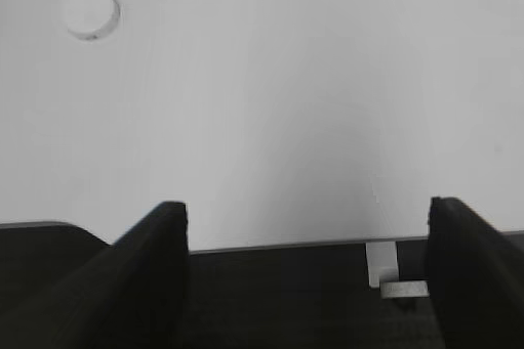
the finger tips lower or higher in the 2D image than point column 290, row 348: Higher
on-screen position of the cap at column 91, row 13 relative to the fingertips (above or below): Above
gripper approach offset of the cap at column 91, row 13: 26.5cm
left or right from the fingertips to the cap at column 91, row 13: Left
